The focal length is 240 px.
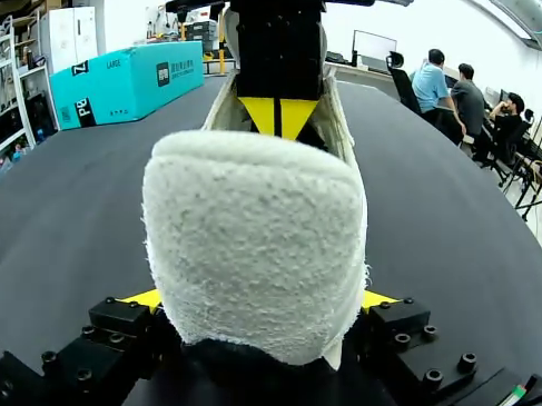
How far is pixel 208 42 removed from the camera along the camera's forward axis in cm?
225.8

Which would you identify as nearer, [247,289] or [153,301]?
[247,289]

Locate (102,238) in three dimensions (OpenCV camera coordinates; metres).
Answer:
(-0.141, 0.031, 0.161)

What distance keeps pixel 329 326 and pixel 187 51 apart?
71.4 centimetres

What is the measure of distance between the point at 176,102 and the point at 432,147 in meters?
0.57

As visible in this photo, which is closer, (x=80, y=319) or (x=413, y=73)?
(x=80, y=319)

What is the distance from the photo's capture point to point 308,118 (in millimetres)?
126

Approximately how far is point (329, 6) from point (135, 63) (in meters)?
3.04

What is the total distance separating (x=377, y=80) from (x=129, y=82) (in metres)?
2.75

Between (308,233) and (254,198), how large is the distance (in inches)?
0.54

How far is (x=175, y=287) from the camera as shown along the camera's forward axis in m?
0.05

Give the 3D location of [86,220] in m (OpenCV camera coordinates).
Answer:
(-0.177, 0.018, 0.175)

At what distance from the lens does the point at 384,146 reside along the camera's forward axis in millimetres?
335

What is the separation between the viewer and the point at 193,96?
549 mm

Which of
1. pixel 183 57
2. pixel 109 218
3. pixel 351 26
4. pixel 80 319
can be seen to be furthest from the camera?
pixel 351 26

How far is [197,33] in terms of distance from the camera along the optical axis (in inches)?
85.93

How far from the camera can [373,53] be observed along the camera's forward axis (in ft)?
7.89

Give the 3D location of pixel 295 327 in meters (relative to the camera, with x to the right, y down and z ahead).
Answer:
(0.007, 0.033, 0.056)

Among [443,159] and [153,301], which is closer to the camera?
[153,301]

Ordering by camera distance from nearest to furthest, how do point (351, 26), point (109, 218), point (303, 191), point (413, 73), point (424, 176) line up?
point (303, 191), point (109, 218), point (424, 176), point (413, 73), point (351, 26)

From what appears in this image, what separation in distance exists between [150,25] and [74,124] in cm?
346.8

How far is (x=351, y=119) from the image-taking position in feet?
1.41

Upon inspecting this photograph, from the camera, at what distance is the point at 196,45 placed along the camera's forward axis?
0.58 metres
